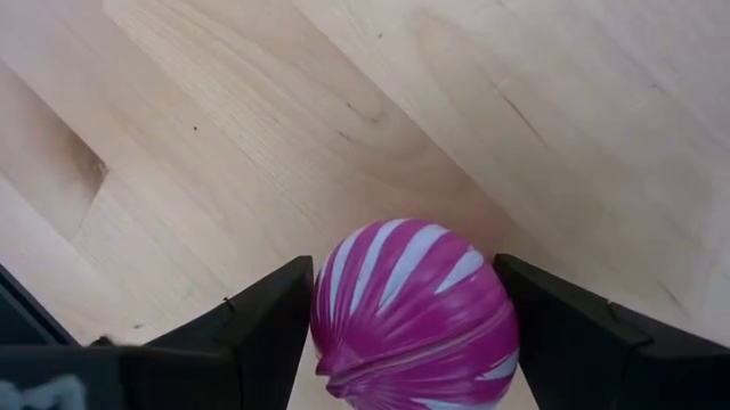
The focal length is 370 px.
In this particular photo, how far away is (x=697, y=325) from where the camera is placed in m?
0.097

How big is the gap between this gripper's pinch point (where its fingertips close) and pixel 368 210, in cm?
2.2

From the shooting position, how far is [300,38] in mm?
110

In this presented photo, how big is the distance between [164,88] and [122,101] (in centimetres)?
2.1

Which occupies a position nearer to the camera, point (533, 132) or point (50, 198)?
point (533, 132)

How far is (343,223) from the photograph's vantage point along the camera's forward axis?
121 millimetres

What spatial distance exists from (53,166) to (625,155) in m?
0.207

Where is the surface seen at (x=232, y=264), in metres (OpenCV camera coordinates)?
(-0.051, 0.021, 0.139)

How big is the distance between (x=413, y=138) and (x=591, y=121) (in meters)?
0.046

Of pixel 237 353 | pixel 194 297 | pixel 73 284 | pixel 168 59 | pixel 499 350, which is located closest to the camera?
pixel 237 353

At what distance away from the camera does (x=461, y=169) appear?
0.347ft

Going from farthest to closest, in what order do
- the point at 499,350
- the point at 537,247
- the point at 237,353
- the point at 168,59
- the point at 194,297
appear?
the point at 194,297
the point at 168,59
the point at 537,247
the point at 499,350
the point at 237,353

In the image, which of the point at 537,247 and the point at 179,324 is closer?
the point at 537,247

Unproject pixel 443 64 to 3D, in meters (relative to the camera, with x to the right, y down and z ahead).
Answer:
(0.021, -0.039, 0.100)

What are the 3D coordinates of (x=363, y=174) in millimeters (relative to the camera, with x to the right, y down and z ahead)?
(-1, -10, 115)

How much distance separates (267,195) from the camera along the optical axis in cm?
12.7

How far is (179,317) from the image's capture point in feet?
0.507

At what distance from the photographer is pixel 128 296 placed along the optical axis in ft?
0.526

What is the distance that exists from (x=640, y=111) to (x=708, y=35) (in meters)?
0.019

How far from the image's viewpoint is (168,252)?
14.7 centimetres

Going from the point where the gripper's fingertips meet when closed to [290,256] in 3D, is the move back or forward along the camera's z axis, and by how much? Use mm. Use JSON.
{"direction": "forward", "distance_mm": 21}

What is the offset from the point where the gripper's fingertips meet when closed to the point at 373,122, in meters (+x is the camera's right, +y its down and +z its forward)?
(-0.009, -0.044, 0.000)

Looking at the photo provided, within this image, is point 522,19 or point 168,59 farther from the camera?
point 168,59

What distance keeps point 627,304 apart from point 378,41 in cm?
10.1

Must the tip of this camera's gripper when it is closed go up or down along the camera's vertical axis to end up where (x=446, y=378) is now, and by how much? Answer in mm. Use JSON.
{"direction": "down", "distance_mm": 17}

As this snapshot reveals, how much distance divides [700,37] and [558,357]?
78 millimetres

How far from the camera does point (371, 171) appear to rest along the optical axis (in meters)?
0.114
